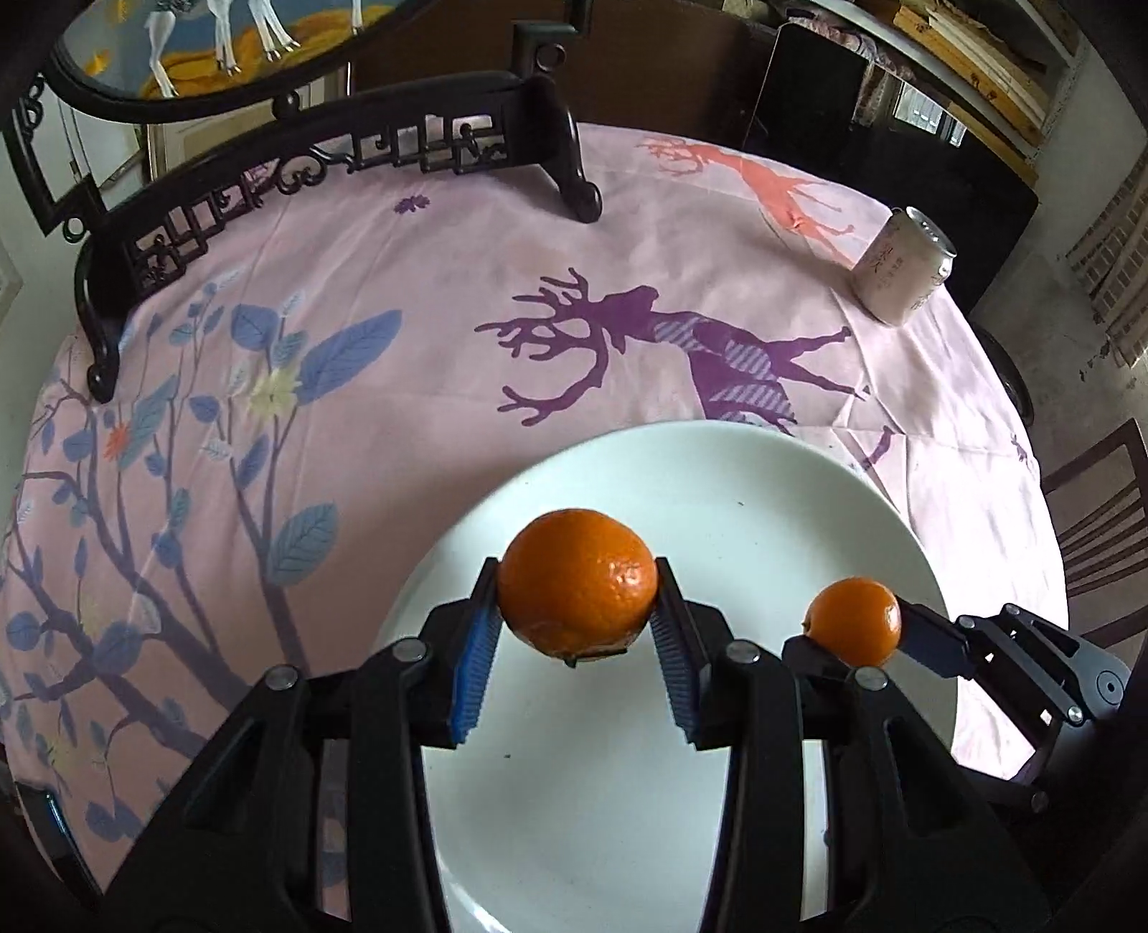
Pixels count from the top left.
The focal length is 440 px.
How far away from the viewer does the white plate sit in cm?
around 12.2cm

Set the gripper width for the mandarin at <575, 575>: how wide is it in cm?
around 3.7cm

